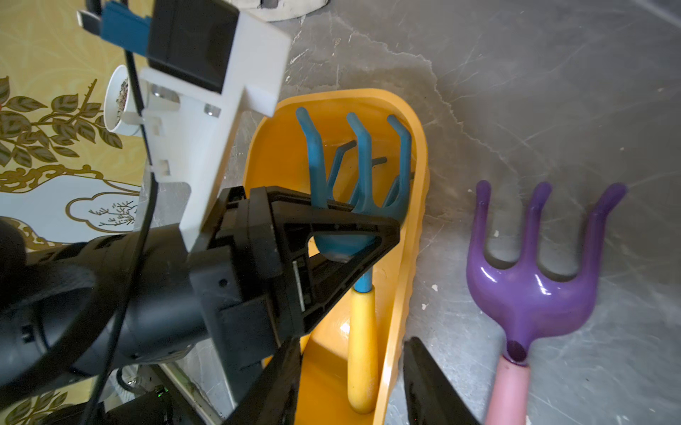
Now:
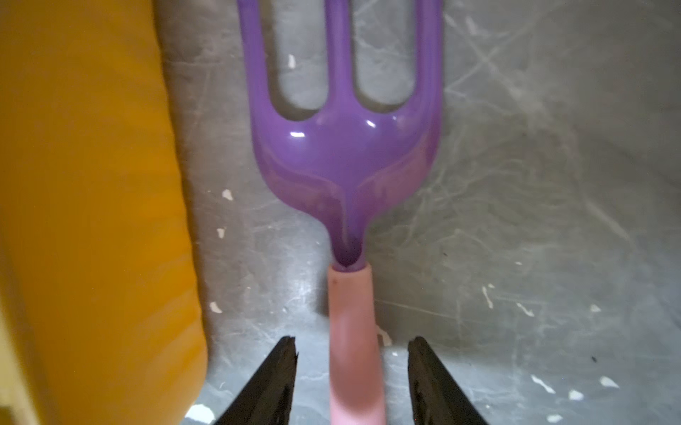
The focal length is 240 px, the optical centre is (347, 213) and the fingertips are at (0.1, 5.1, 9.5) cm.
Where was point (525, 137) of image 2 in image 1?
[663, 325]
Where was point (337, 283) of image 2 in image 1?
[507, 369]
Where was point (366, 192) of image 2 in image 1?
[534, 321]
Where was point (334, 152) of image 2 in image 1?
[518, 292]
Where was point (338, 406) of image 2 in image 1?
out of view
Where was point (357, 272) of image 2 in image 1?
[520, 367]
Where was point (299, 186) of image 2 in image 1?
[490, 303]
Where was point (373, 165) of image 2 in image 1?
[541, 307]
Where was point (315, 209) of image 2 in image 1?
[499, 319]
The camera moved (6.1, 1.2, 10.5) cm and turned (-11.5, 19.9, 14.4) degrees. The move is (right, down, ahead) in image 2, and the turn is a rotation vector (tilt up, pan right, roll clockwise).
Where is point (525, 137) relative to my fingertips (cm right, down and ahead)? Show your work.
In image 1: (663, 325)
Lens distortion: small, but non-square pixels can throw off triangulation
Depth by eye ≈ 8.6 cm
Right of the camera ≈ 6.4 cm
Down from the camera ≈ -2.5 cm
Offset = (right, down, depth) - fingertips = (6.4, -2.5, 8.6) - (0.1, 5.1, 9.5) = (6.3, -7.6, -0.9) cm
Is that point where the fingertips would close? no
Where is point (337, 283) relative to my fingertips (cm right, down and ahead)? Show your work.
In image 1: (507, 369)
Lens distortion: small
With the camera's turn undone = (507, 369) rotated by (11.5, -19.9, -14.4) degrees = (419, 266)
Parallax in x = 419 - 337 = 82 px
Pixels from centre = 419 - 347 = 72 px
Depth = (focal length · move right - pixels from centre · move ahead) / parallax = (240 · 6.1 - 72 · 10.5) / 82 = (1464 - 756) / 82 = 708 / 82 = 8.6 cm
Right of the camera = (x - centre x) · depth / focal length = (337 - 347) · 8.6 / 240 = -0.4 cm
Down from the camera = (y - centre y) · depth / focal length = (283 - 213) · 8.6 / 240 = 2.5 cm
Offset = (right, down, depth) - fingertips = (-0.4, 2.5, 8.6) - (0.1, 5.1, 9.5) = (-0.5, -2.6, -0.9) cm
Is that point where the fingertips would close? no
